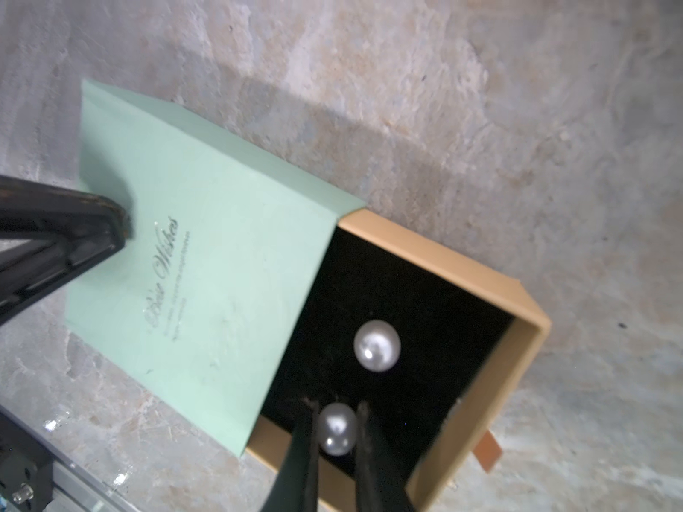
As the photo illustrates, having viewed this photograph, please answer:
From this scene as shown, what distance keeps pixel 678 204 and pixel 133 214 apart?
164 mm

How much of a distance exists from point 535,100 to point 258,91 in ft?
0.31

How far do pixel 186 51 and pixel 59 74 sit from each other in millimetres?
76

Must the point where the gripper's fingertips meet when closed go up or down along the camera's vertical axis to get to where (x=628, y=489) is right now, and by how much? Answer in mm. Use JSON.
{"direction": "down", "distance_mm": 24}

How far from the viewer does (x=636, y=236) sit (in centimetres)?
8.4

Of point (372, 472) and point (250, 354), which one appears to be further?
point (250, 354)

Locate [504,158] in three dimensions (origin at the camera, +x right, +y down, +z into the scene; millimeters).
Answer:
(51, -28, 90)

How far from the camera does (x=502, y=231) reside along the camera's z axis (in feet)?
0.31

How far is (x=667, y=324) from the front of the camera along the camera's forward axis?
86 millimetres

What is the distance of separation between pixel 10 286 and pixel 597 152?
0.583 ft

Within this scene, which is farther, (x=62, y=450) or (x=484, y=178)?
(x=62, y=450)

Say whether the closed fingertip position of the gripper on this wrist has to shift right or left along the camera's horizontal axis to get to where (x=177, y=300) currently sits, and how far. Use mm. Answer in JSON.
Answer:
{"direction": "left", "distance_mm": 56}

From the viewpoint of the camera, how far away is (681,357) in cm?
8.7

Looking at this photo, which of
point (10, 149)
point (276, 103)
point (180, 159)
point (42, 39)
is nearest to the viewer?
point (180, 159)

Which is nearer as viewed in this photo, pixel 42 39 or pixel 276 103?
pixel 276 103

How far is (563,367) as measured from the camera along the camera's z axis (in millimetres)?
97

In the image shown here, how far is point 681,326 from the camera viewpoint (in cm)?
8.5

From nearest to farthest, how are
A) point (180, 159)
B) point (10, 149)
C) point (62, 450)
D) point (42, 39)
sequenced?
1. point (180, 159)
2. point (42, 39)
3. point (10, 149)
4. point (62, 450)

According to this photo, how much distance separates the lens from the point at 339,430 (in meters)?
0.09

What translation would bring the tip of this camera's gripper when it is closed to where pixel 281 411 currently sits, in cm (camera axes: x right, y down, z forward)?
(-2.5, 0.7, 2.0)

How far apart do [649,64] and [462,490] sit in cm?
14.7

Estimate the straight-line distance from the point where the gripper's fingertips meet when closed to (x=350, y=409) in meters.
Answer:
0.004

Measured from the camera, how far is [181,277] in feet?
0.31

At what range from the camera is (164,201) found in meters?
0.09

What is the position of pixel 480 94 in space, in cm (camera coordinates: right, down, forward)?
(4.3, -4.7, 8.9)

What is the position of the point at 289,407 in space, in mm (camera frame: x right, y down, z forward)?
(-21, 56, 113)

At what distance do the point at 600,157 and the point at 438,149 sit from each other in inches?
1.78
